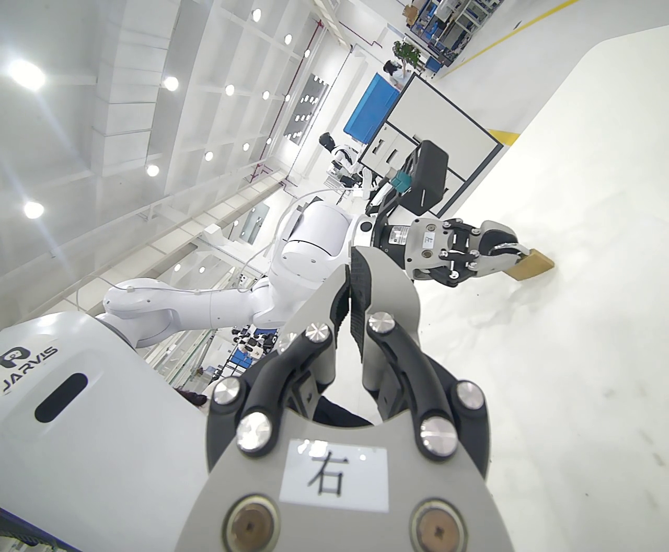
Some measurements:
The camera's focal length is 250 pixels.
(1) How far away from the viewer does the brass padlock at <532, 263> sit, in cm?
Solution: 26.2 centimeters
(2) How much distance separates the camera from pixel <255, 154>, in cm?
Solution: 551.5 centimeters
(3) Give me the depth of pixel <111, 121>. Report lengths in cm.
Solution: 258.7 centimeters
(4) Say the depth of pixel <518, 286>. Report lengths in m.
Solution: 0.285 meters
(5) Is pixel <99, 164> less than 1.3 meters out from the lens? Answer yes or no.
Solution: No
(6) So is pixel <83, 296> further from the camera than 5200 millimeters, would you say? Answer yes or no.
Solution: No
